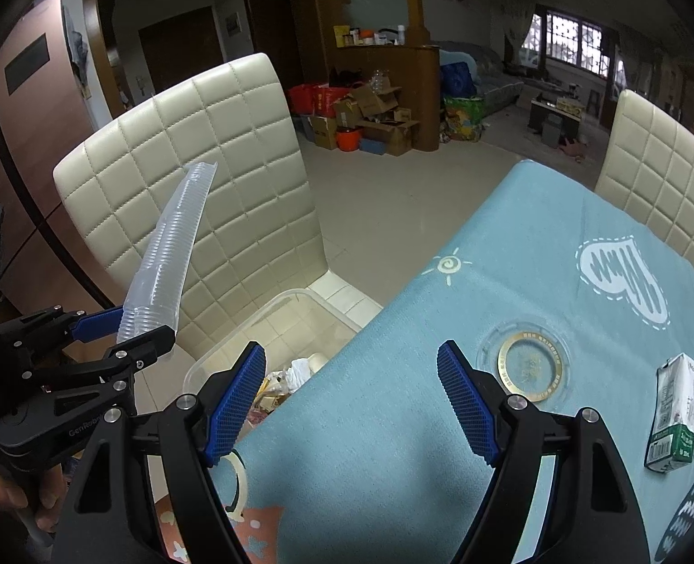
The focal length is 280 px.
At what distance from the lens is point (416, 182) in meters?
1.69

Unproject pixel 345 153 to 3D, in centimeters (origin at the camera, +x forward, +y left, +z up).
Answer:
(207.3, 1.5, 103.0)

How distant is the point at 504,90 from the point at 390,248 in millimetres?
3026

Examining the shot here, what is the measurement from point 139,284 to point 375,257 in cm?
119.1

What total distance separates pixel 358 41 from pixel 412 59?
597mm

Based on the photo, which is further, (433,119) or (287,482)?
(433,119)

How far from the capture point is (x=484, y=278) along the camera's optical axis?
23.0cm

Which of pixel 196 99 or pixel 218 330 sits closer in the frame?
pixel 196 99

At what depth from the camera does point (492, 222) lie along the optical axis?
275 mm

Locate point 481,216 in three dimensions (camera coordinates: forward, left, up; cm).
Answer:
(28.7, -15.4, 7.4)

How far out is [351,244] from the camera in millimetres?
1380

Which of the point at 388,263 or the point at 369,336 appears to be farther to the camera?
the point at 388,263

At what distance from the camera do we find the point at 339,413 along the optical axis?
17.5cm

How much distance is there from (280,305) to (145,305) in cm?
28.8

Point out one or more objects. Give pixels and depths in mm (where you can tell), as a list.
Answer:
- round gold-rimmed glass inset (530, 363)
- tray (170, 254): 168 mm
- bin (270, 322): 446 mm
- blue patterned tablecloth (442, 440): 153 mm

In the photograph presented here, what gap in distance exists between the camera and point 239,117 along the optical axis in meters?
0.34

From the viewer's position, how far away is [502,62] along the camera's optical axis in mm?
3271

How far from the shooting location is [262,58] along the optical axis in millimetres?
316
